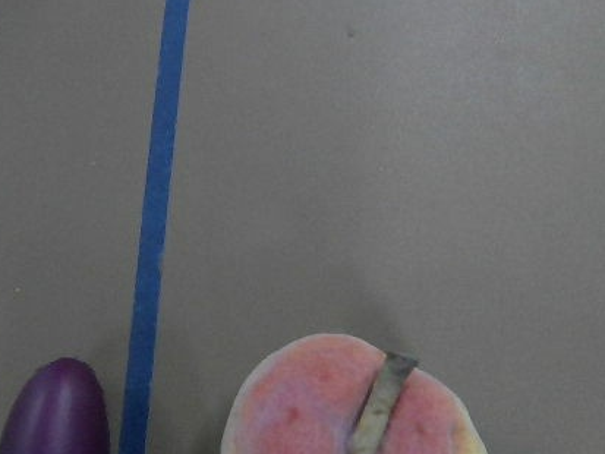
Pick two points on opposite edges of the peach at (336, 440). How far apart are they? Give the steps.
True size: about 7.7 cm
Edges: (223, 440), (479, 440)
Size in the image = 479 - 223 = 256 px
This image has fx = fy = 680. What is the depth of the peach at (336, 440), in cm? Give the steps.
Distance from the camera = focal length * true size / size in the image = 680 * 7.7 / 256 = 20.5 cm
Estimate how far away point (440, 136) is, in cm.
27.6
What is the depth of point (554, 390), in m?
0.258
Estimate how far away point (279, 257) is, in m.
0.268
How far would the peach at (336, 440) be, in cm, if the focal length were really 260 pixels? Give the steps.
Distance from the camera = focal length * true size / size in the image = 260 * 7.7 / 256 = 7.8 cm
